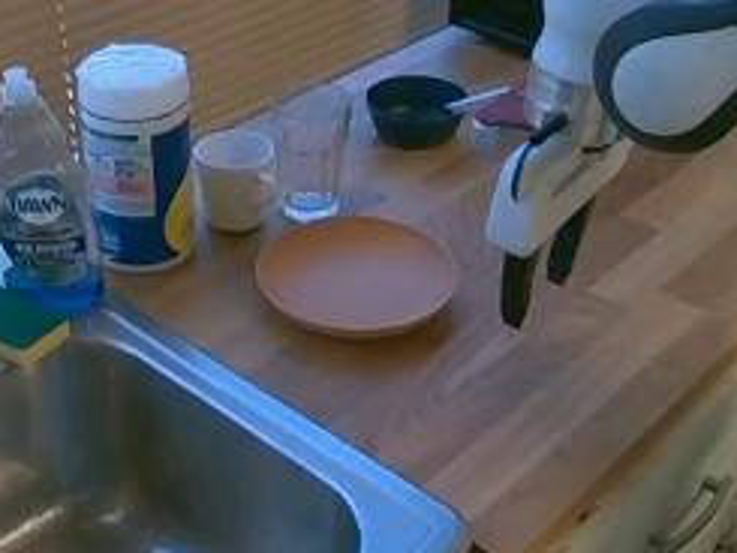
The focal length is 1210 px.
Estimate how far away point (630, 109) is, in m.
0.776
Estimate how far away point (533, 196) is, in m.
0.883
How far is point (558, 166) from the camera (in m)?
0.893
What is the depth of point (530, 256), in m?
0.946
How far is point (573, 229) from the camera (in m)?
1.032
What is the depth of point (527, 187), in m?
0.884
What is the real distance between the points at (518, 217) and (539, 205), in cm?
1.8
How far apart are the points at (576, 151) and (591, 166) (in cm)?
5.3
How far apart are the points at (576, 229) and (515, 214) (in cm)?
15.9
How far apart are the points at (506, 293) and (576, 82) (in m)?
0.192
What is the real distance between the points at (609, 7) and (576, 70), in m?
0.054
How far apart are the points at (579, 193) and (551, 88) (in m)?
0.105
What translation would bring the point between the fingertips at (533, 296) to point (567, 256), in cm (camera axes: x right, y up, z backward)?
3.2, 3.3, -1.3
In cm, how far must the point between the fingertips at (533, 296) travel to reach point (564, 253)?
4.8
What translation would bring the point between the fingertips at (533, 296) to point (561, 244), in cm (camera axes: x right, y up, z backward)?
2.6, 4.3, -1.2
